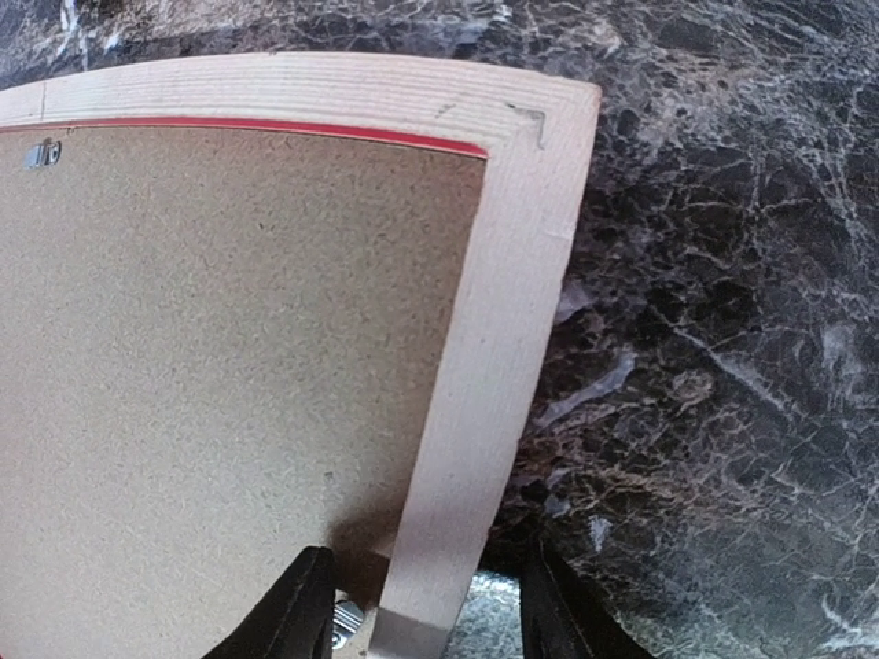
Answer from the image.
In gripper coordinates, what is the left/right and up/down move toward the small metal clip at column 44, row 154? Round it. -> You'd move 13 cm to the left and 9 cm up.
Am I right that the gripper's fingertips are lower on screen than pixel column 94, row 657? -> No.
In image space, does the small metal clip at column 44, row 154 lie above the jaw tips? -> Yes.
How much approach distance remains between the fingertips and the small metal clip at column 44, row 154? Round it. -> That'd be 7 cm.
